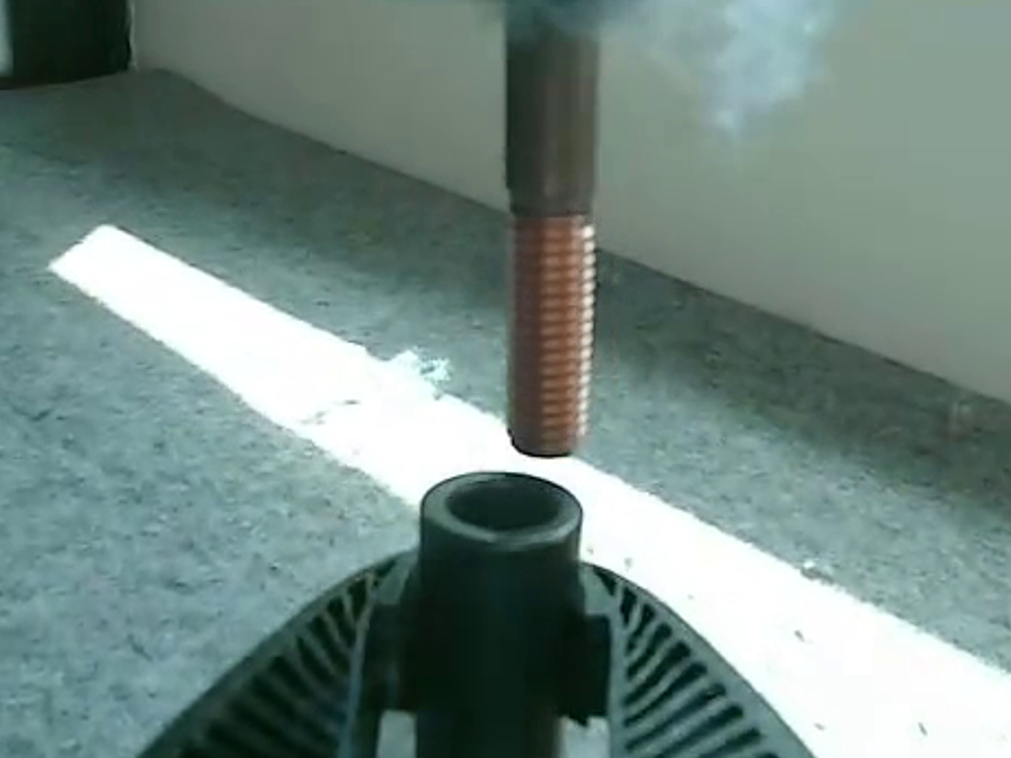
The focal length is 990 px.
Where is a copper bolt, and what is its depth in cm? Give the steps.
Position in the image: (550, 150)
Edges: (547, 456), (552, 29)
Size in pixels = sqrt((552 - 547)^2 + (456 - 29)^2) = 427 px
Real size ≈ 4.7 cm
Depth = focal length * real size / size in pixels = 990 * 4.7 / 427 = 10.9 cm
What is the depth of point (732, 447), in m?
0.395
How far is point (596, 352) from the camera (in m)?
0.448
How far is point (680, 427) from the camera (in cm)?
40.3
